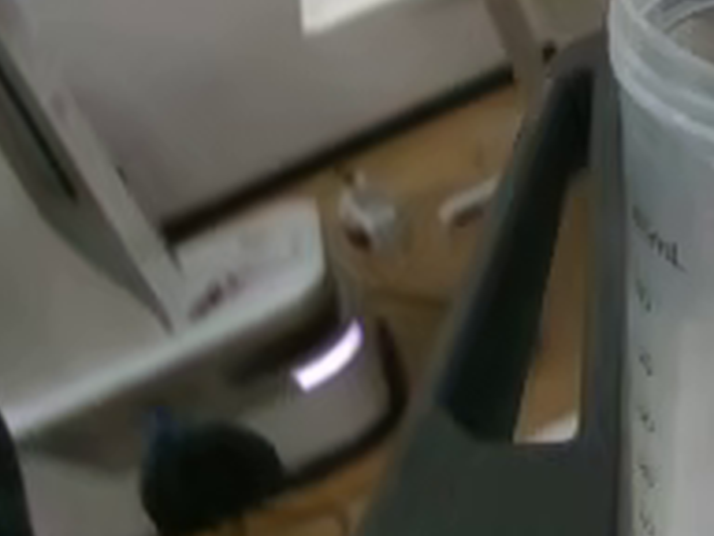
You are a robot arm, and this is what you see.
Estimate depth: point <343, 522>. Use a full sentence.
The depth of point <343, 522> is 6.0 ft.
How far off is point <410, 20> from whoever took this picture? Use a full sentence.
Looking through the camera, point <410, 20> is about 10.4 ft away.
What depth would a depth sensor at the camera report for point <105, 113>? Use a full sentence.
In this image, the depth of point <105, 113> is roughly 10.4 ft.
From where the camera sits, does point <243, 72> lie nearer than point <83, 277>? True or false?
False.
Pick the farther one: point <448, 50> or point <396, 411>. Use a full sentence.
When point <448, 50> and point <396, 411> are compared by camera distance, the farther is point <448, 50>.
